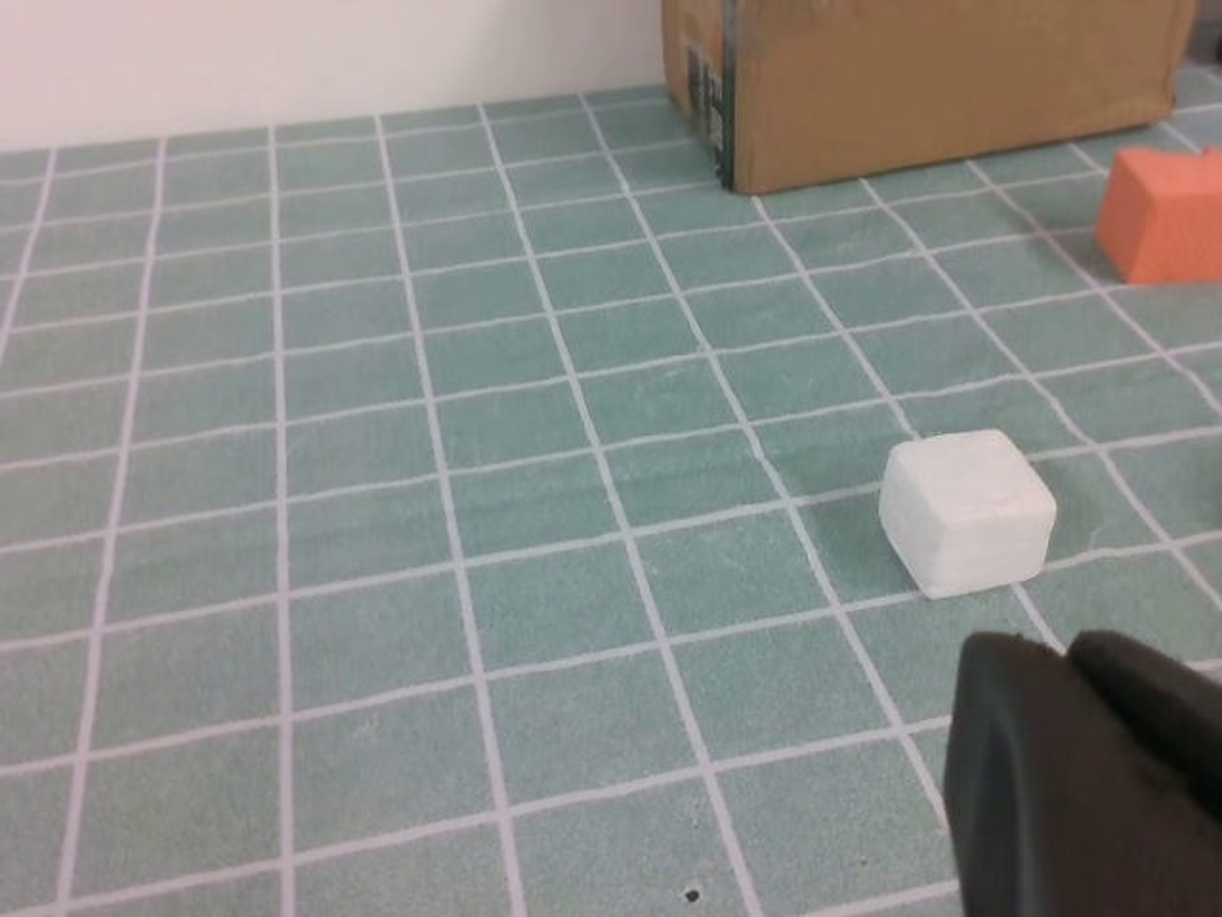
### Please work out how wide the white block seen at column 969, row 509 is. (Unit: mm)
46 millimetres

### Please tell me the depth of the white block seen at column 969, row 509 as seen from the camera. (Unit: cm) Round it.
31 centimetres

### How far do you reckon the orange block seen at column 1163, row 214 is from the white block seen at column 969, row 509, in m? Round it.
0.18 metres

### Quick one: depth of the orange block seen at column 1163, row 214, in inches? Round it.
16 inches

